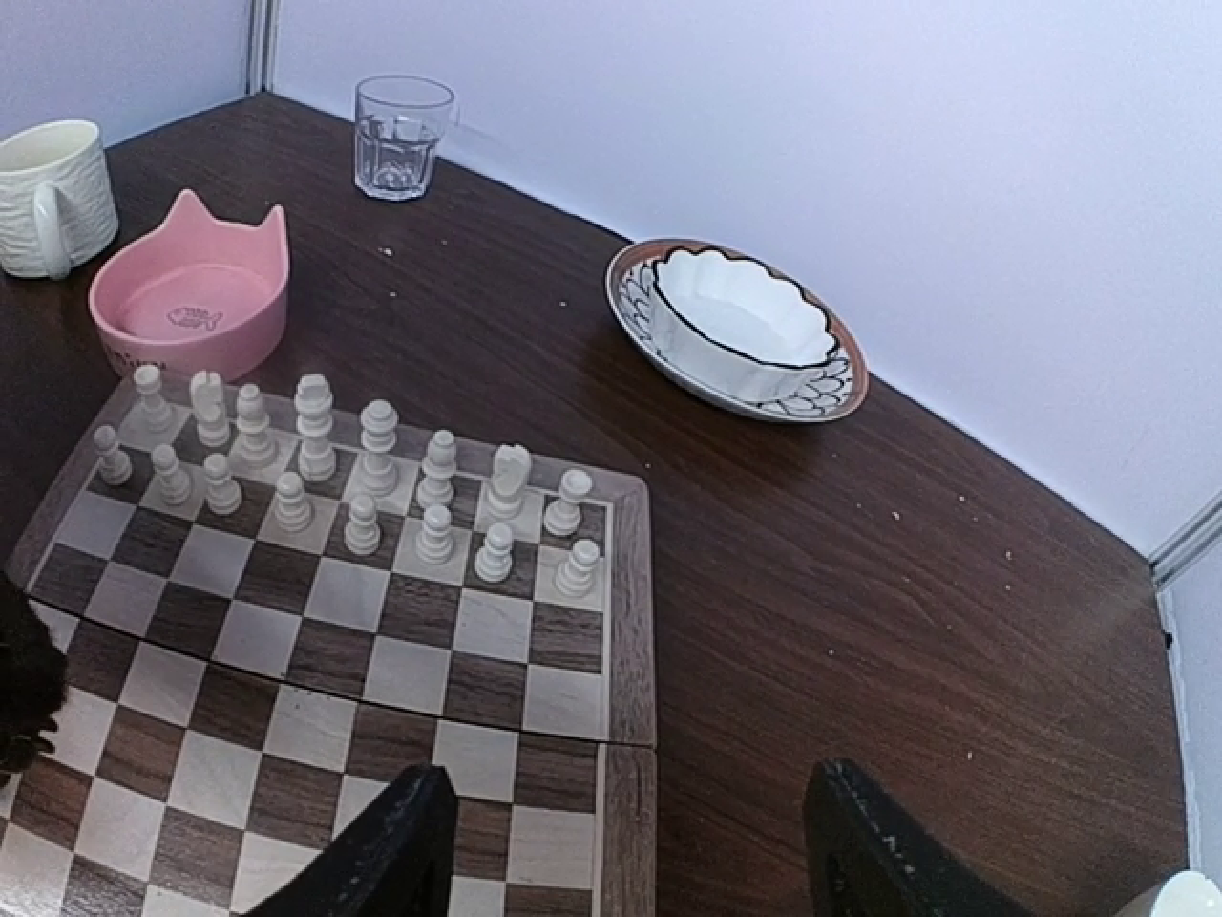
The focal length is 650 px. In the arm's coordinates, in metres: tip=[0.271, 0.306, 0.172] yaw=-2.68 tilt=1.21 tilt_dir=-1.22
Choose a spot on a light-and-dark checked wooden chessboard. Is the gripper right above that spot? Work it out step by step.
Light-and-dark checked wooden chessboard: pixel (260, 673)
Spot straight below the gripper: (520, 886)
Gap right in the picture ≈ -0.104 m
Gap up in the picture ≈ 0.063 m
Picture right, in the arm's axes = (cos(yaw), sin(yaw)) = (cos(-2.68), sin(-2.68)) = (-0.895, -0.445)
Picture up, in the arm's axes = (-sin(yaw), cos(yaw)) = (0.445, -0.895)
Move = gap right × picture right + gap up × picture up = -0.104 × (-0.895, -0.445) + 0.063 × (0.445, -0.895) = (0.121, -0.010) m
New position = tip + move = (0.271, 0.306) + (0.121, -0.010) = (0.392, 0.296) m
Distance to move = √(0.121² + (-0.010)²) = 0.121 m
Lined up (within 0.02 m)? 0.121 ≥ 0.02, so no
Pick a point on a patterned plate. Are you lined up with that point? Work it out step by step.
Patterned plate: pixel (833, 392)
Spot straight below the gripper: (520, 886)
Gap right in the picture ≈ 0.195 m
Gap up in the picture ≈ 0.318 m
Picture right, in the arm's axes = (cos(yaw), sin(yaw)) = (cos(-2.68), sin(-2.68)) = (-0.895, -0.445)
Picture up, in the arm's axes = (-sin(yaw), cos(yaw)) = (0.445, -0.895)
Move = gap right × picture right + gap up × picture up = 0.195 × (-0.895, -0.445) + 0.318 × (0.445, -0.895) = (-0.033, -0.371) m
New position = tip + move = (0.271, 0.306) + (-0.033, -0.371) = (0.238, -0.065) m
Distance to move = √((-0.033)² + (-0.371)²) = 0.372 m
Lined up (within 0.02 m)? 0.372 ≥ 0.02, so no
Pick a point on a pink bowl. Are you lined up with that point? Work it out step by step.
Pink bowl: pixel (193, 297)
Spot straight below the gripper: (520, 886)
Gap right in the picture ≈ -0.242 m
Gap up in the picture ≈ 0.288 m
Picture right, in the arm's axes = (cos(yaw), sin(yaw)) = (cos(-2.68), sin(-2.68)) = (-0.895, -0.445)
Picture up, in the arm's axes = (-sin(yaw), cos(yaw)) = (0.445, -0.895)
Move = gap right × picture right + gap up × picture up = -0.242 × (-0.895, -0.445) + 0.288 × (0.445, -0.895) = (0.345, -0.150) m
New position = tip + move = (0.271, 0.306) + (0.345, -0.150) = (0.616, 0.156) m
Distance to move = √(0.345² + (-0.150)²) = 0.376 m
Lined up (within 0.02 m)? 0.376 ≥ 0.02, so no
